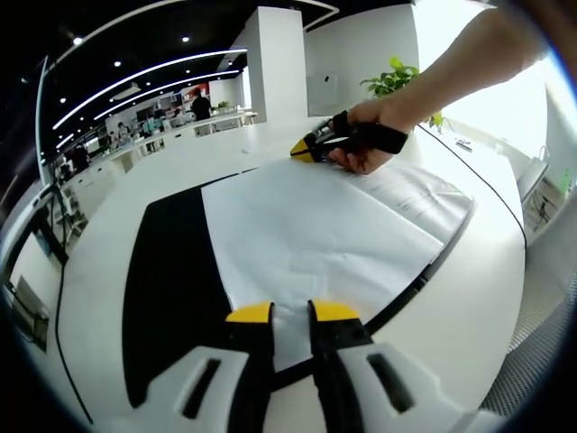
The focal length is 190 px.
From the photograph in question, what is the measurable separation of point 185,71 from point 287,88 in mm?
4626

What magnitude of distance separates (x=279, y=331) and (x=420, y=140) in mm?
807

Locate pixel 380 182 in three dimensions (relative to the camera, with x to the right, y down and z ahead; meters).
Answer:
(0.128, -0.048, 0.246)

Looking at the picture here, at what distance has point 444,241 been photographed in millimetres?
142

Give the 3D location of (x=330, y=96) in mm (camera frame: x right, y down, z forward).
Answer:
(697, -2117, 2804)

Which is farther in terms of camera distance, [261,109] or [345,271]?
[261,109]

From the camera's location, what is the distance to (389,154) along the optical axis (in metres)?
0.23

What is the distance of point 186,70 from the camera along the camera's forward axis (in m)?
4.02

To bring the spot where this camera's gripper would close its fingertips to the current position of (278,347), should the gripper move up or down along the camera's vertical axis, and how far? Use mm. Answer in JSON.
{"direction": "down", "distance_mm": 21}

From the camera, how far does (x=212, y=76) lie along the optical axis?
189.55 inches

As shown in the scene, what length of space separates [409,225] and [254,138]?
0.56m

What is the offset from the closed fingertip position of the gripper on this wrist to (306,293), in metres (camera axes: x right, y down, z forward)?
(0.008, -0.004, 0.011)

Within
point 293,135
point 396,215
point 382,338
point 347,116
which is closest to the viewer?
point 382,338

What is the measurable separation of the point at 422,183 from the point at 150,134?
19.426 feet

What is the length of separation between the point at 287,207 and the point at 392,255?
0.13 m

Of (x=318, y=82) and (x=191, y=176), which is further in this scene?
(x=318, y=82)

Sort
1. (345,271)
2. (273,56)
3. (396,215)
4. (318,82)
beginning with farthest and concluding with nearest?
(318,82) > (273,56) > (396,215) > (345,271)

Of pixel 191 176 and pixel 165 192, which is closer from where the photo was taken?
pixel 165 192

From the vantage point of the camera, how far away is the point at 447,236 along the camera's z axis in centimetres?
14.6

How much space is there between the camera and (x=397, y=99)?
0.19 m

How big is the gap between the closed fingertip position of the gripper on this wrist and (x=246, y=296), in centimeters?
3.8

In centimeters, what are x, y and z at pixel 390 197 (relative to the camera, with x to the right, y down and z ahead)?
(12.4, -2.4, 21.2)

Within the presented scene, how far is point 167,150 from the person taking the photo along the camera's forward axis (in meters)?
0.72

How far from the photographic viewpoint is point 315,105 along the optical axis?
3.19m

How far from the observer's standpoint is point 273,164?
0.34m

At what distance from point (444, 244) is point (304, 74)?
320.9 cm

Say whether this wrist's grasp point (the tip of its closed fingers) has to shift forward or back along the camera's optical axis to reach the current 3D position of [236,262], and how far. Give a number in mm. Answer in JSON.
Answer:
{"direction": "forward", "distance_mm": 42}
